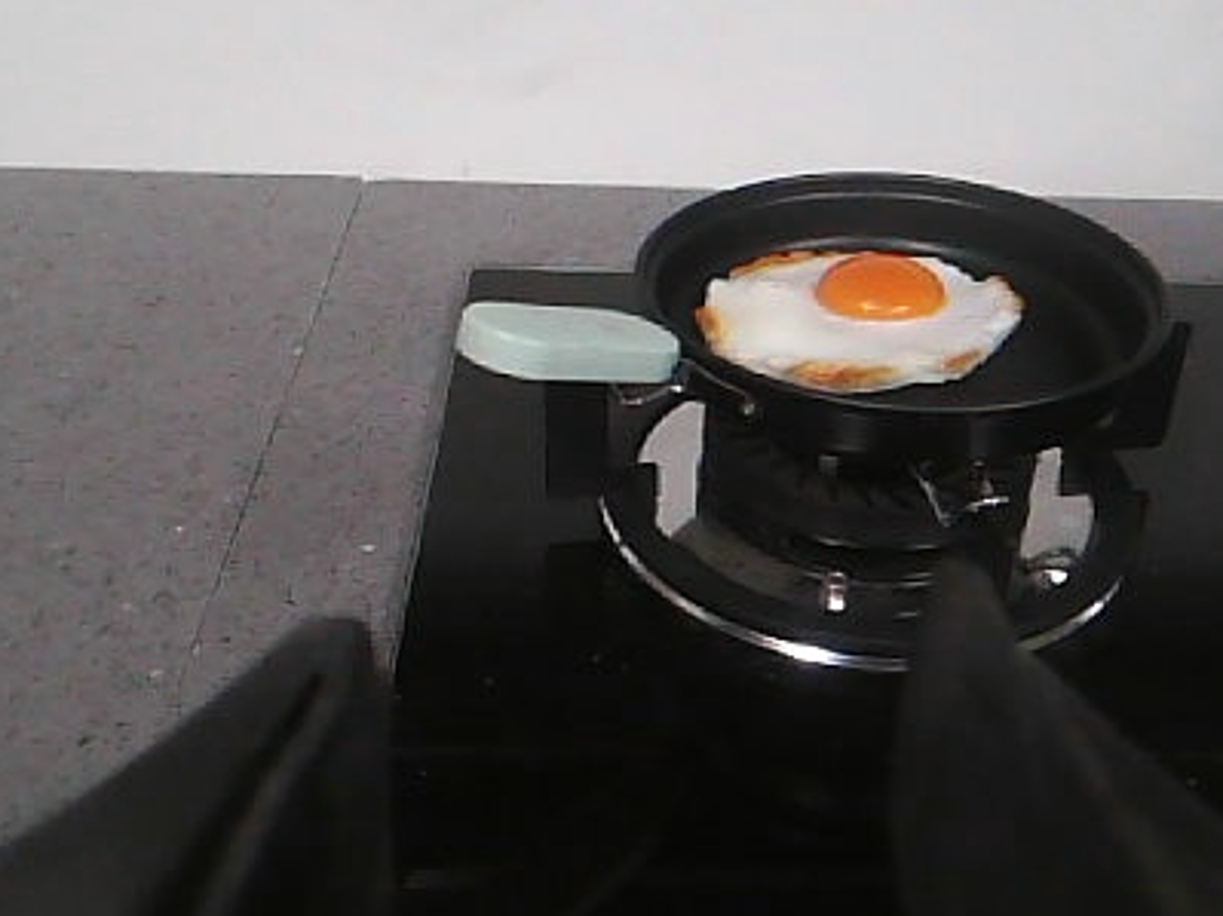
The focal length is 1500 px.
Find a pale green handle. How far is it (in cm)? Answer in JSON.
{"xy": [537, 344], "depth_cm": 37.0}
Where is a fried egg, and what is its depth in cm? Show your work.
Position in the image: (816, 317)
Endpoints: (697, 321), (1019, 321)
Span in pixels = 1019 − 697 = 322 px
Actual span ≈ 10.2 cm
Distance from the camera = focal length × actual span ÷ span in pixels = 1500 × 10.2 ÷ 322 = 47.5 cm
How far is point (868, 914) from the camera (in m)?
0.368
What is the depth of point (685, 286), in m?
0.491
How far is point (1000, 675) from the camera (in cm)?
10.7
